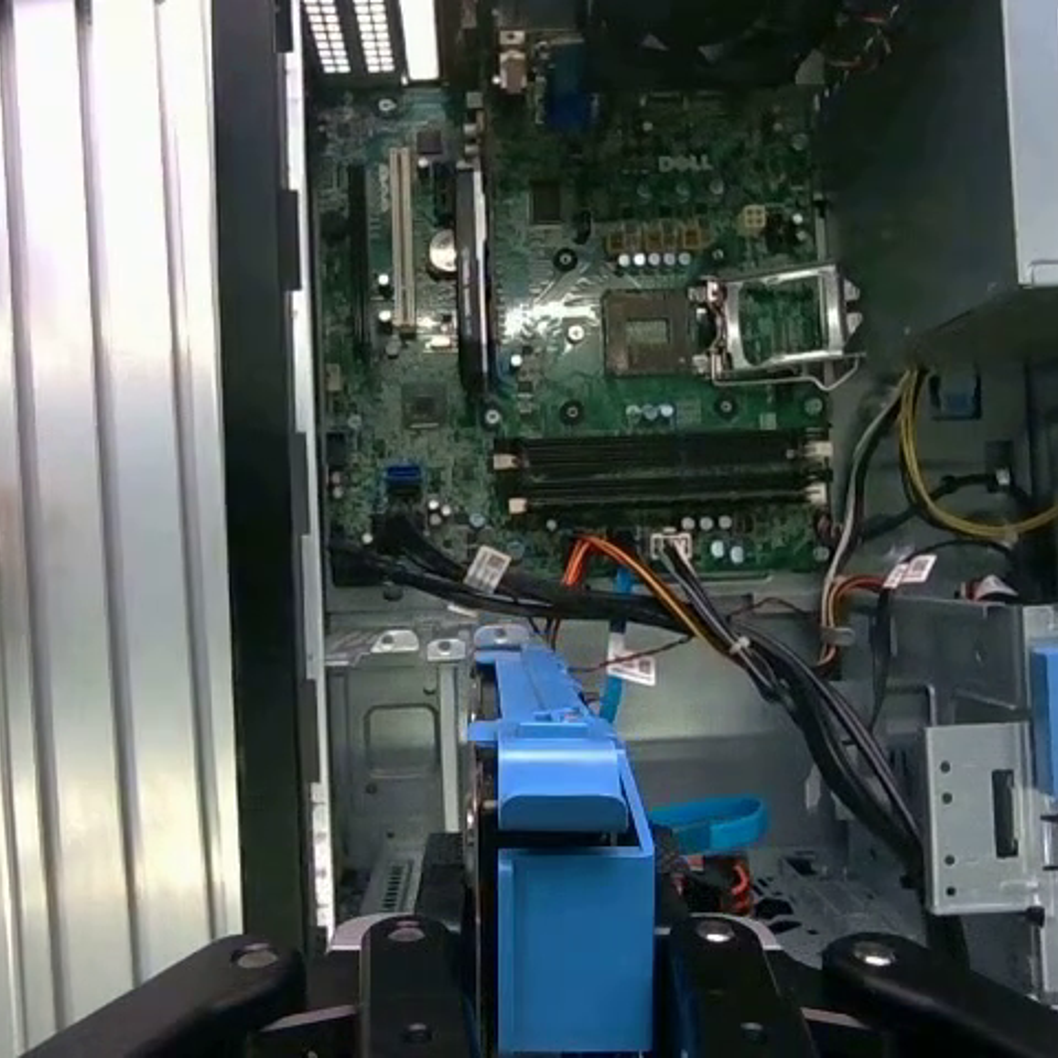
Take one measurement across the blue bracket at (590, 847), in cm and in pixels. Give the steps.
Physical span ≈ 2.2 cm
Endpoints: (496, 856), (650, 842)
Span in the image = sqrt((650 - 496)^2 + (856 - 842)^2) = 155 px
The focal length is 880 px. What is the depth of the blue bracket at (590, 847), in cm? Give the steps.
Distance = focal length * physical span / span in the image = 880 * 2.2 / 155 = 12.5 cm
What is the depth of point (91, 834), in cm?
43.0
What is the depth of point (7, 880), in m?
0.429
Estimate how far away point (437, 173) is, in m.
0.416
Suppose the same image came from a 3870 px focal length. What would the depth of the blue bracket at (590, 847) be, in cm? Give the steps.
Distance = focal length * physical span / span in the image = 3870 * 2.2 / 155 = 54.9 cm
